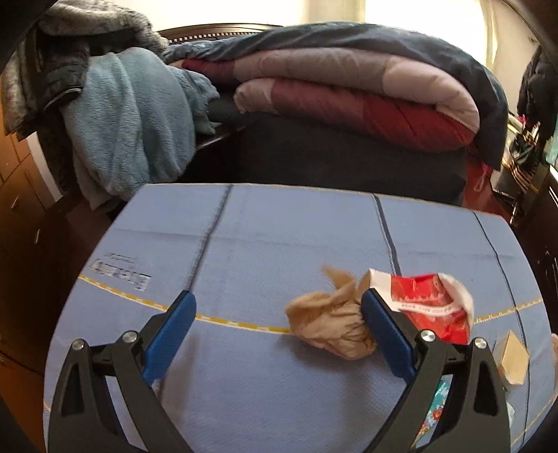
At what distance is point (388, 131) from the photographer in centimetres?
30.3

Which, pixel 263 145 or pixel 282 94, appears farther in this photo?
pixel 263 145

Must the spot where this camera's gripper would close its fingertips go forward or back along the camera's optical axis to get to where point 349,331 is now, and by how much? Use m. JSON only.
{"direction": "back", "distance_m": 0.027}

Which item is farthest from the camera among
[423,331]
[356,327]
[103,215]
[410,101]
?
[103,215]

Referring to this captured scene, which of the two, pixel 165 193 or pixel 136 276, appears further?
pixel 165 193

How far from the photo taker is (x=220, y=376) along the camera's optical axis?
10.8 cm

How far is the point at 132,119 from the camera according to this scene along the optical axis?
0.280 meters

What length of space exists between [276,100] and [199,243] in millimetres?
385

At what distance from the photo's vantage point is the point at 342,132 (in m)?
0.370

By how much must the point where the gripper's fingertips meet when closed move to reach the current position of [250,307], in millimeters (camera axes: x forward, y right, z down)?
(11, -20, 18)

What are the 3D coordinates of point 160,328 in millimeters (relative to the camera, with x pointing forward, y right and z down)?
(74, -50, 41)

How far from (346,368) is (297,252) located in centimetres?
9.9

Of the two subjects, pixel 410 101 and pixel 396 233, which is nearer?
pixel 396 233

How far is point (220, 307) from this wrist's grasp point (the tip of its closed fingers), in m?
0.047

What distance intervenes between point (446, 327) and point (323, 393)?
0.270 feet

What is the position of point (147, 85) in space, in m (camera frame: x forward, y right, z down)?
(0.299, -0.271, -0.299)

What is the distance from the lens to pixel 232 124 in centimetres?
54.3

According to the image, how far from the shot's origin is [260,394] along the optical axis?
0.101 meters

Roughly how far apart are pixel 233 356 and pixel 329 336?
6.2 cm

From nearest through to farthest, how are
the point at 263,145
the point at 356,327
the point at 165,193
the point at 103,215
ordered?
the point at 356,327 → the point at 165,193 → the point at 103,215 → the point at 263,145

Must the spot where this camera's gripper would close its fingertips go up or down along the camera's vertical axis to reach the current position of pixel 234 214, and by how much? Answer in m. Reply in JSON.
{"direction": "up", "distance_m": 0.051}

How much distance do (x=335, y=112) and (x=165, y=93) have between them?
352 mm

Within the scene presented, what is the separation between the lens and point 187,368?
0.359ft

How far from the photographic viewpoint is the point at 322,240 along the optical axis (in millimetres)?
183

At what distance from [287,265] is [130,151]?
13.65 inches

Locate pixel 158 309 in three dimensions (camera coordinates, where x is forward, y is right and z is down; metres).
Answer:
(0.138, -0.093, 0.060)

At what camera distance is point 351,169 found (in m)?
0.394
